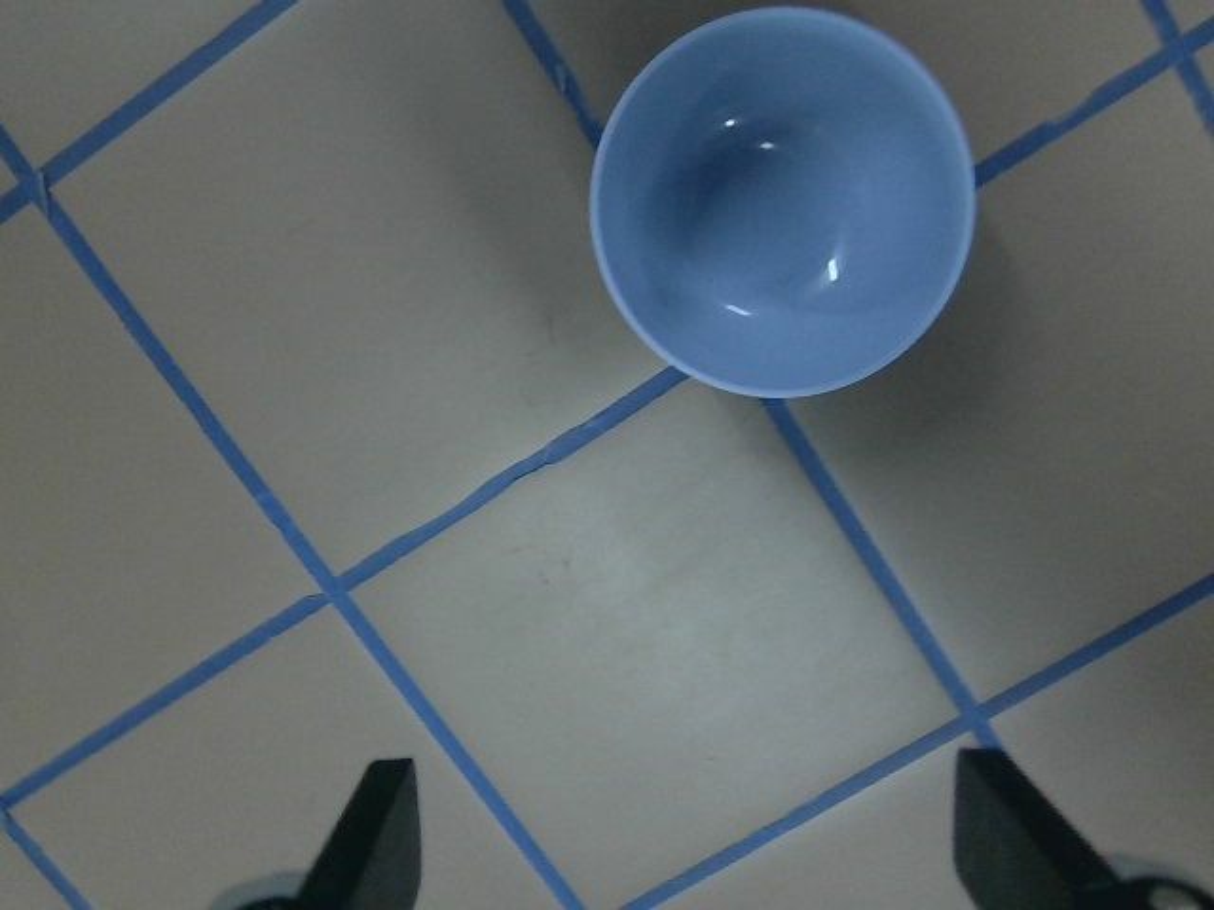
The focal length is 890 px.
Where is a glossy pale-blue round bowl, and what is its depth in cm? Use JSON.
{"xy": [782, 200], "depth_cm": 41.3}
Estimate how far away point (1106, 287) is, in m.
0.424
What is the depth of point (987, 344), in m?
0.432
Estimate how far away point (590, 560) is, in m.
0.464
